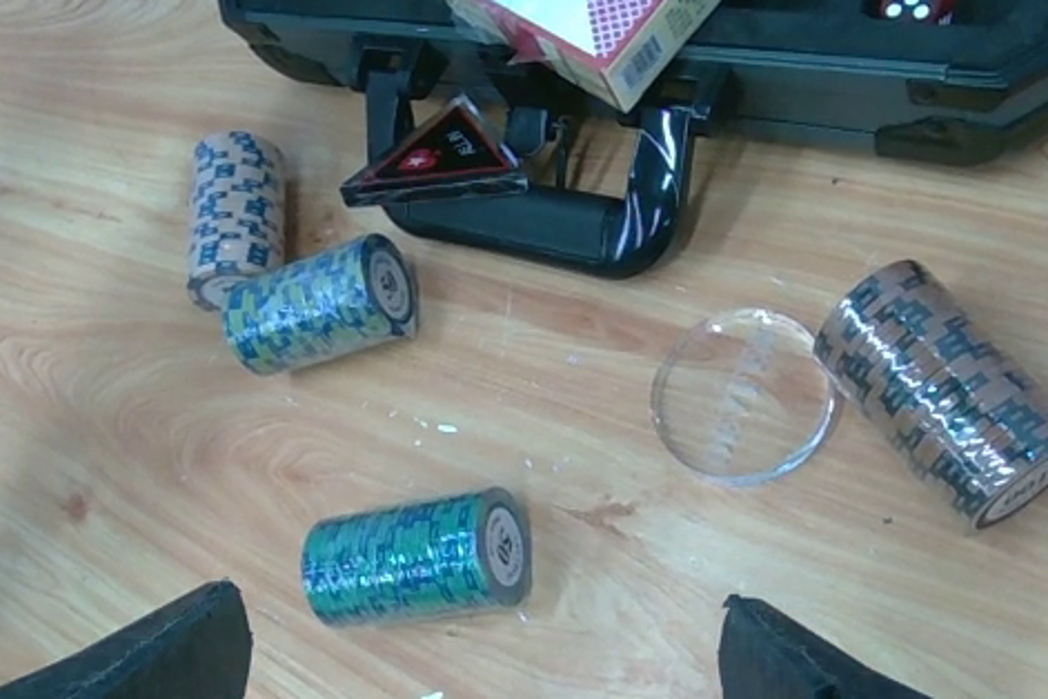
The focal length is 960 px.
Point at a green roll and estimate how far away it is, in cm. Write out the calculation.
Position in the image: (426, 559)
Endpoints: (304, 573), (529, 543)
Span in pixels = √((529 − 304)² + (573 − 543)²) = 227 px
True span ≈ 7.6 cm
Distance = focal length × true span ÷ span in pixels = 960 × 7.6 ÷ 227 = 32.1 cm
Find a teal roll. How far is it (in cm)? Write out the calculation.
Position in the image: (328, 308)
Endpoints: (226, 332), (413, 279)
Span in pixels = √((413 − 226)² + (332 − 279)²) = 194 px
True span ≈ 7.5 cm
Distance = focal length × true span ÷ span in pixels = 960 × 7.5 ÷ 194 = 37.1 cm
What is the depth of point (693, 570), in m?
0.30
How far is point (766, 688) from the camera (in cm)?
11.8
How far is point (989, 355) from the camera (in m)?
0.25
